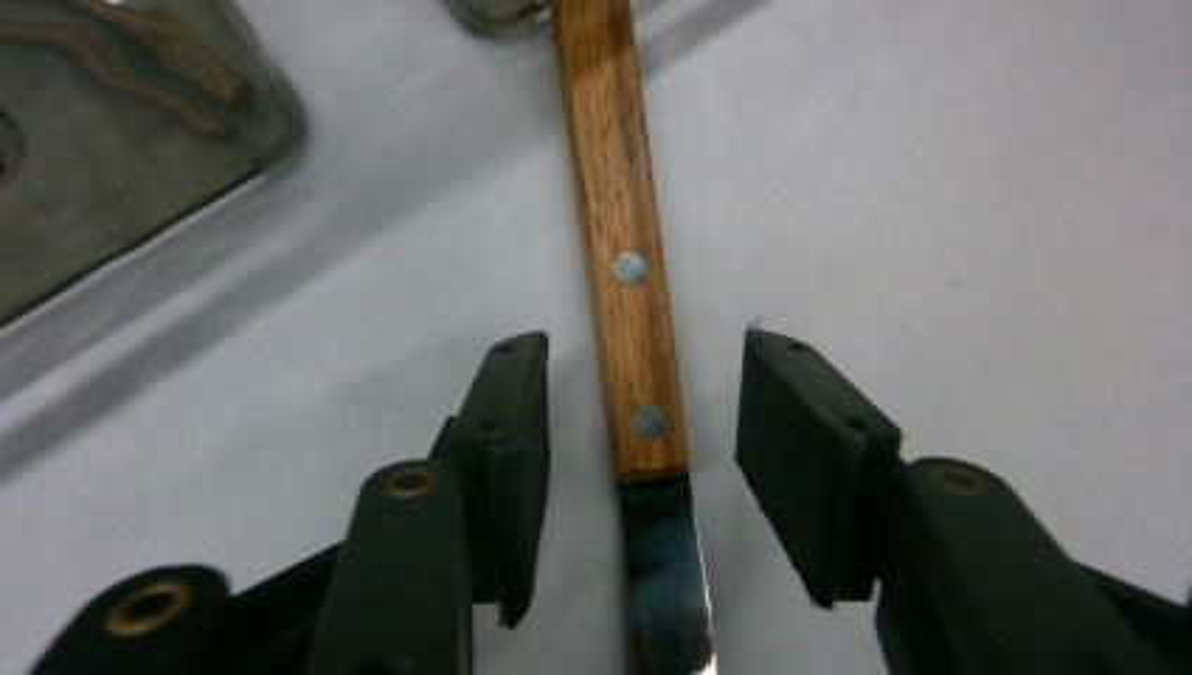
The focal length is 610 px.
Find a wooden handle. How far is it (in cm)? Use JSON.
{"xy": [605, 35], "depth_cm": 11.8}
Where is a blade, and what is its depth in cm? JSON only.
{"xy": [664, 561], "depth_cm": 10.2}
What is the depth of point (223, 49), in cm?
9.2
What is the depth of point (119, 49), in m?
0.081
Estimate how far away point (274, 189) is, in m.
0.119
